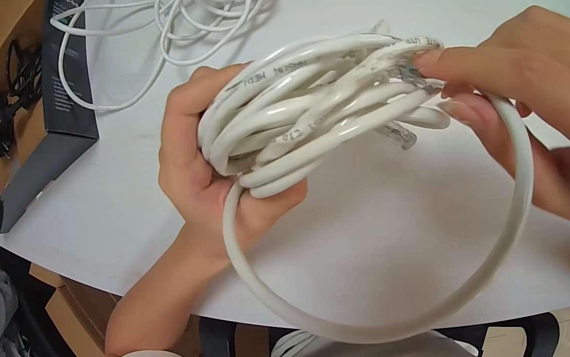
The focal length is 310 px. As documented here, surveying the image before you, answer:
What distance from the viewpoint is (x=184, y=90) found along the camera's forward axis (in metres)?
0.119

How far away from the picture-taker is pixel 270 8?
261 millimetres

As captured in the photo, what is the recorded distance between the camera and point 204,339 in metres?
0.434

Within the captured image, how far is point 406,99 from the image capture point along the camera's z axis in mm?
100

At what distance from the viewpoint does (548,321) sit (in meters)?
0.325

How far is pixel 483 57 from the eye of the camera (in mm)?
73
